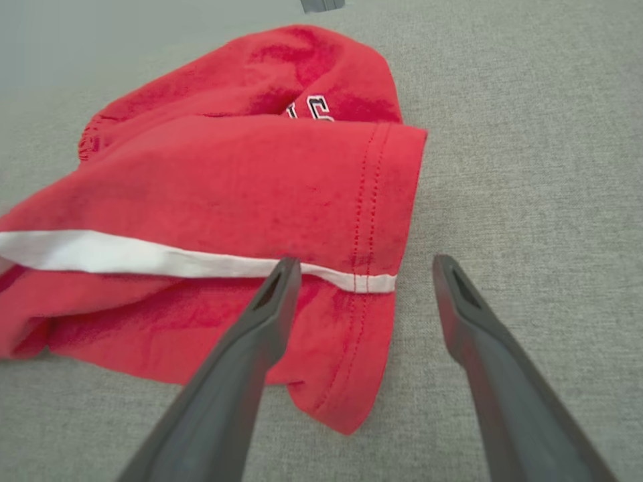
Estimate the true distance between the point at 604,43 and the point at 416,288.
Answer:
20.0 cm.
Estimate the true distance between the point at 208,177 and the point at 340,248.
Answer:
5.3 cm.
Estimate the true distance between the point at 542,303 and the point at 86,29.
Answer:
89.3 cm.
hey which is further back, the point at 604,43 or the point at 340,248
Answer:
The point at 604,43.
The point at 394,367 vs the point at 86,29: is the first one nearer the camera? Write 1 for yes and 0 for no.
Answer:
1
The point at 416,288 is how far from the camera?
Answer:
14.4 cm.
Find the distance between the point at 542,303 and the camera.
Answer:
12.6 cm.
